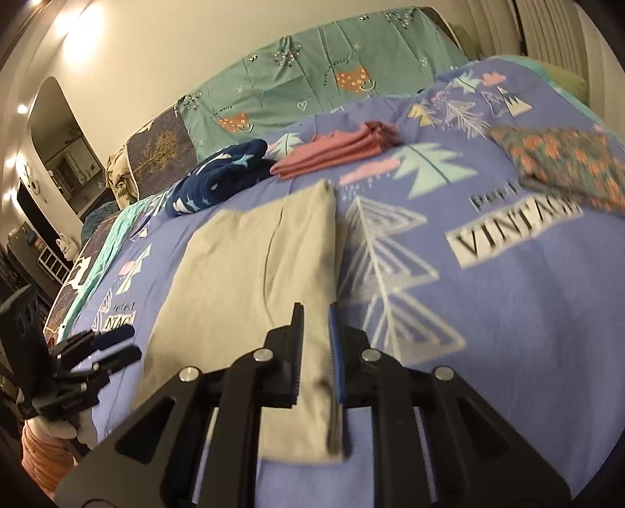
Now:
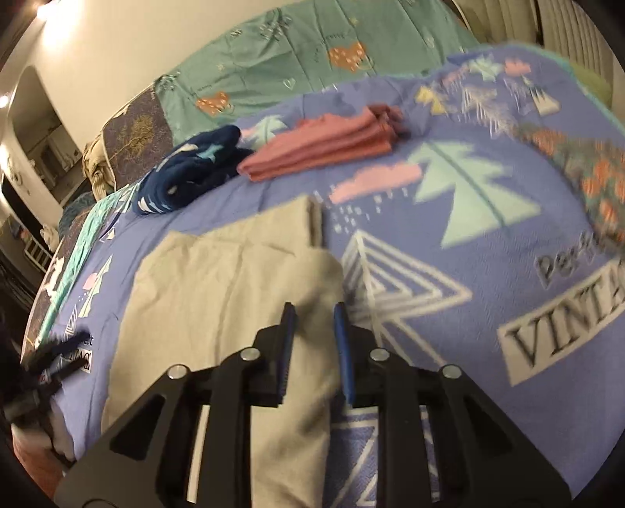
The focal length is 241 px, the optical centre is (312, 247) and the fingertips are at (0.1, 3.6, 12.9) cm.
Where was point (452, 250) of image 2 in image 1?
[415, 199]
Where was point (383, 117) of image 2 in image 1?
[376, 129]
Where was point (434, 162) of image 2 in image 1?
[408, 156]
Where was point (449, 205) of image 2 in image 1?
[415, 177]
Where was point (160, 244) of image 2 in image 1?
[213, 217]
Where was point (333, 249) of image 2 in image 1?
[341, 209]
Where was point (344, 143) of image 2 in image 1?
[347, 149]
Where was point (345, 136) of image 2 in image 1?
[348, 144]
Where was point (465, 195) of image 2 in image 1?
[427, 170]
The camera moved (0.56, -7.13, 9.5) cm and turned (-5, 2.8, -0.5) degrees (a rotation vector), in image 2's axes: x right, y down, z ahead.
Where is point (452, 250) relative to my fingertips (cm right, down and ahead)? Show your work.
Match in image 1: (415, 199)
Lens distortion: too large to triangulate
Estimated depth ~ 13.5 cm
Right of the camera ~ 9.0 cm
Down from the camera ~ 0.2 cm
Offset = (right, down, depth) - fingertips = (9.0, 0.2, 13.5) - (0.1, 3.6, 12.9) = (8.9, -3.4, 0.6) cm
Between the fingers? no
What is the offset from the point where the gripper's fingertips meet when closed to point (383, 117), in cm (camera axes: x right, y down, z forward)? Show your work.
Match in image 1: (376, 129)
Lens distortion: noticeable, but triangulation still works here
Without the rotation = (376, 129) rotated by (5, -2.8, 0.5) degrees = (367, 104)
Parallax in x = 367 - 383 = -16 px
Pixels from centre = 367 - 312 = 55 px
Depth = (focal length * move right - pixels from centre * move ahead) / parallax = (241 * 0.56 - 55 * 9.5) / (-16) = (134.96 - 522.5) / (-16) = -387.54 / (-16) = 24.2 cm
Right of the camera ~ 8.2 cm
Down from the camera ~ -15.2 cm
Offset = (right, down, depth) - fingertips = (8.2, -15.2, 24.2) - (0.1, 3.6, 12.9) = (8.1, -18.8, 11.3) cm
Between the fingers? no
